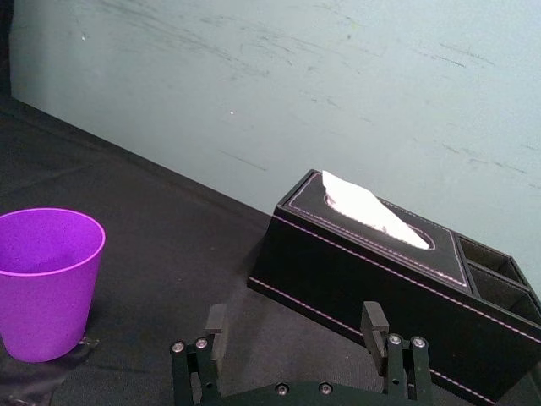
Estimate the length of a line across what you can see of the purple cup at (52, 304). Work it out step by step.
Actual size ≈ 9.5 cm
Opposite edges: (52, 208), (52, 359)
Apparent size = 359 − 208 = 151 px
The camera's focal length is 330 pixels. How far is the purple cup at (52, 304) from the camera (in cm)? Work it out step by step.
Depth = focal length × actual size / apparent size = 330 × 9.5 / 151 = 20.8 cm
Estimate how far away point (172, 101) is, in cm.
73.2
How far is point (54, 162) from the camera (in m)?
0.405
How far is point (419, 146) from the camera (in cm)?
60.2
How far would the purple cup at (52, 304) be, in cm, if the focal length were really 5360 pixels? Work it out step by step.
Depth = focal length × actual size / apparent size = 5360 × 9.5 / 151 = 337.2 cm
